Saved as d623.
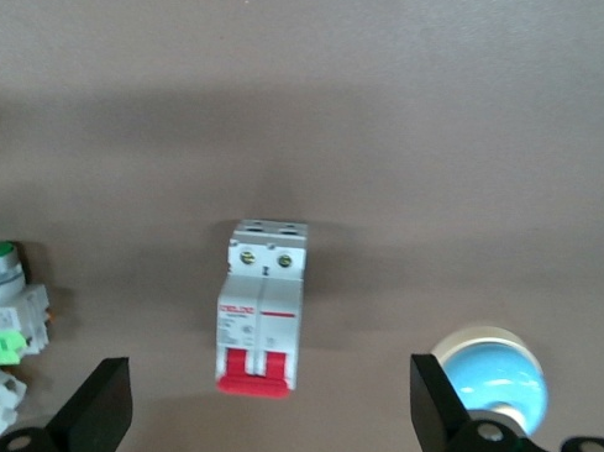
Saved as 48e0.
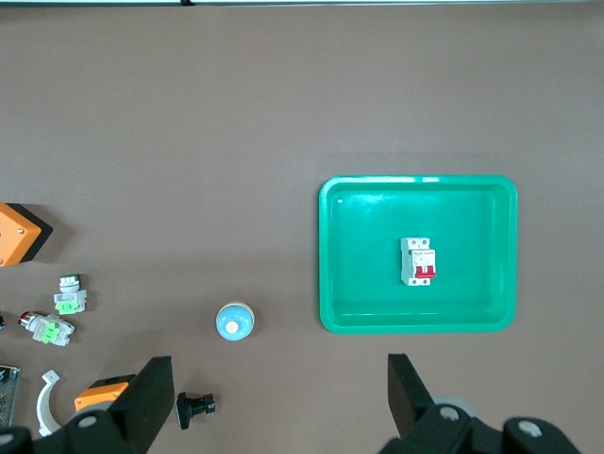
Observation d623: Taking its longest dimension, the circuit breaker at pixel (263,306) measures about 0.089m.
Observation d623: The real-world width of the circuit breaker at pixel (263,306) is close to 0.037m.
